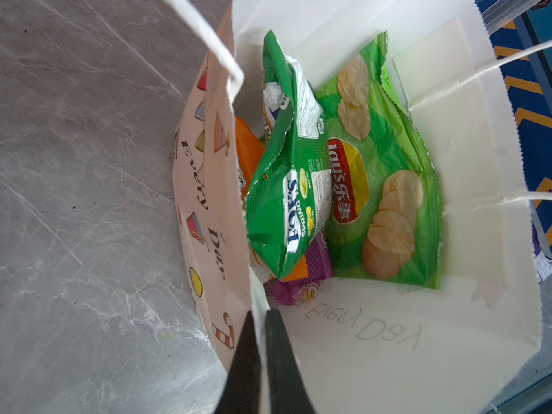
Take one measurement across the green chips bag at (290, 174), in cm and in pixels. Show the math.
Physical size ≈ 11.5 cm
Edges: (278, 279), (303, 73)
Size in the image = √((303 - 278)² + (279 - 73)²) = 208 px
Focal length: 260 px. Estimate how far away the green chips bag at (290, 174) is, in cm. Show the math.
Distance from the camera = focal length × physical size / size in the image = 260 × 11.5 / 208 = 14.4 cm
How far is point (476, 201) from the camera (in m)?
0.173
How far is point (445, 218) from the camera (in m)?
0.197
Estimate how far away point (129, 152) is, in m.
0.330
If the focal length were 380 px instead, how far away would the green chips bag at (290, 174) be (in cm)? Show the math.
Distance from the camera = focal length × physical size / size in the image = 380 × 11.5 / 208 = 21.0 cm
